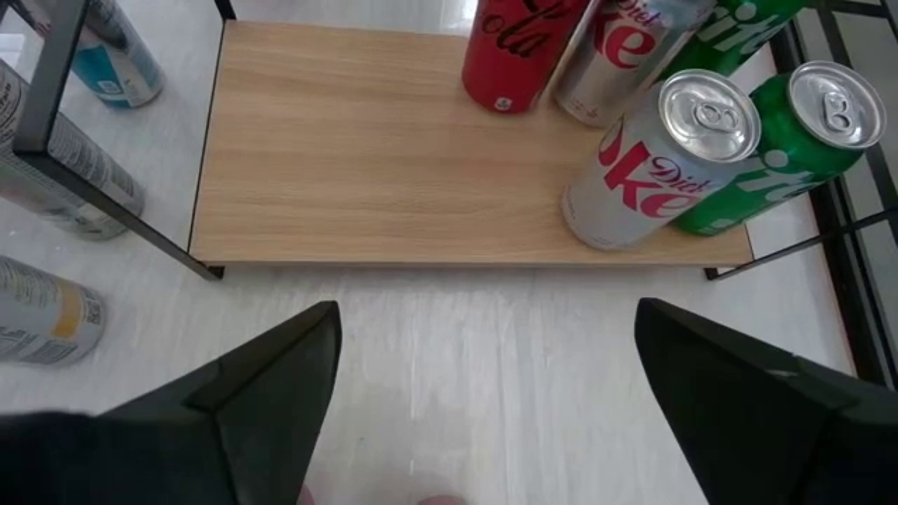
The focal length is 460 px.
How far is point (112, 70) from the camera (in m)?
0.318
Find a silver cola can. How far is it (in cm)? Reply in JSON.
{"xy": [675, 145], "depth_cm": 21.7}
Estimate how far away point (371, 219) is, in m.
0.303
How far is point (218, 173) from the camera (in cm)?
30.1
